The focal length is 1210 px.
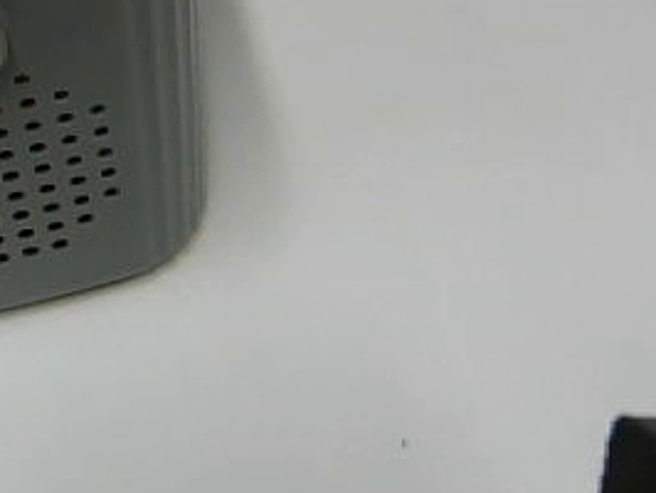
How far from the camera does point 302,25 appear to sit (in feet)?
1.79

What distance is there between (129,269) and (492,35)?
0.20 metres

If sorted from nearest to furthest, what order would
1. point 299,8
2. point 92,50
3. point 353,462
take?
point 92,50 → point 353,462 → point 299,8

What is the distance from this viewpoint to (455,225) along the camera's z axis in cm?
47.5

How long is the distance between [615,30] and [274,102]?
15.4 cm

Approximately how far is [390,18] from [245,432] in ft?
0.72

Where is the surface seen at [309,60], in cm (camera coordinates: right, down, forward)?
(-0.8, -8.2, 53.2)

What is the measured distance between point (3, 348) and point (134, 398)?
5.3cm

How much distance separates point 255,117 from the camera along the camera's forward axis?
1.673ft

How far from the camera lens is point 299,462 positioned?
409 mm

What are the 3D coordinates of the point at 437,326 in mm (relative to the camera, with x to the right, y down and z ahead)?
(39, 29, 445)

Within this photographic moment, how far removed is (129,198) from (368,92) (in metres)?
0.15

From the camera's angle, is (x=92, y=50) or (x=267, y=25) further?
(x=267, y=25)

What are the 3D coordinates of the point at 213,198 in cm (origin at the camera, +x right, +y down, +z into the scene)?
(-4.5, -1.9, 48.1)

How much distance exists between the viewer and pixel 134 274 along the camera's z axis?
449mm

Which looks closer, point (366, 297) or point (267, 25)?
point (366, 297)

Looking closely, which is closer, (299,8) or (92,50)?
(92,50)

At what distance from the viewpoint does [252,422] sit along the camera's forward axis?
0.42m

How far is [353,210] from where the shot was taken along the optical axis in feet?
1.57

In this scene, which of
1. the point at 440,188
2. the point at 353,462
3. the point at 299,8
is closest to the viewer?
the point at 353,462

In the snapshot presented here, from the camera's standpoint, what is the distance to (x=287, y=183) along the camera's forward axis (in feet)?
1.60

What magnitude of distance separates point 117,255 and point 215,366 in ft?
0.17

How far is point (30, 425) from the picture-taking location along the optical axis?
414mm
